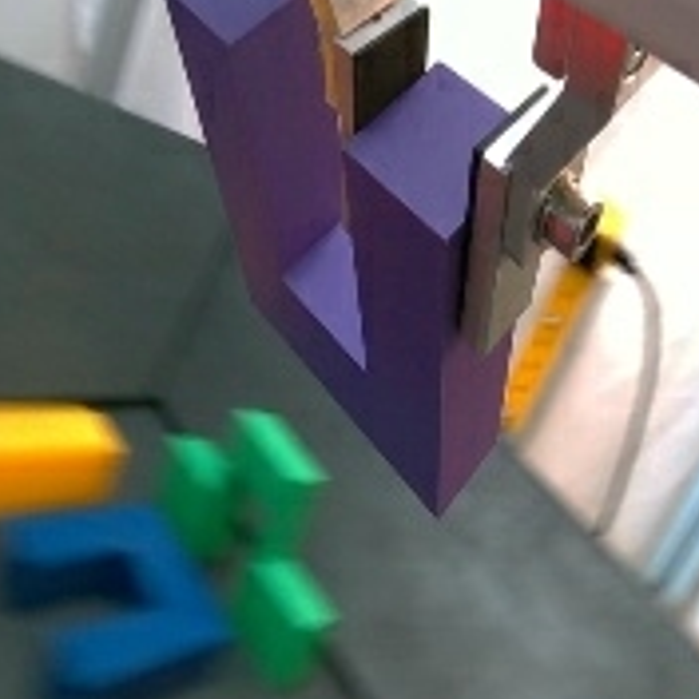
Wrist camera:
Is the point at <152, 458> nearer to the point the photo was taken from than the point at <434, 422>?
no
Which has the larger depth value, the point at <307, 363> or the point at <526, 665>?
the point at <526, 665>
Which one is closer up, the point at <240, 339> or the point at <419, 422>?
the point at <419, 422>
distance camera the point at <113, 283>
56.6 centimetres
